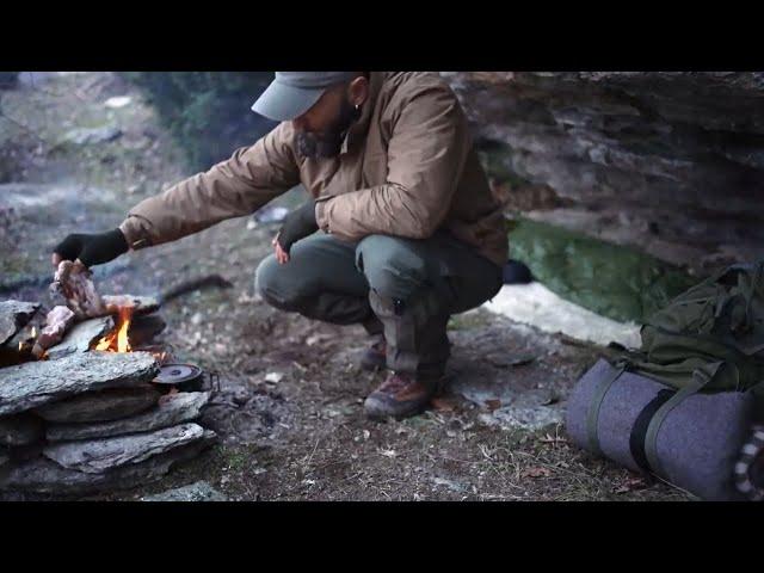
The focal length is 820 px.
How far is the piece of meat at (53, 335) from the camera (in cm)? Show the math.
Opposite edges: (69, 307), (32, 355)
Real size ≈ 29.9 cm
Size in the image = sqrt((69 - 32)^2 + (355 - 307)^2) = 61 px
Depth = focal length * real size / size in the image = 820 * 29.9 / 61 = 401.9 cm
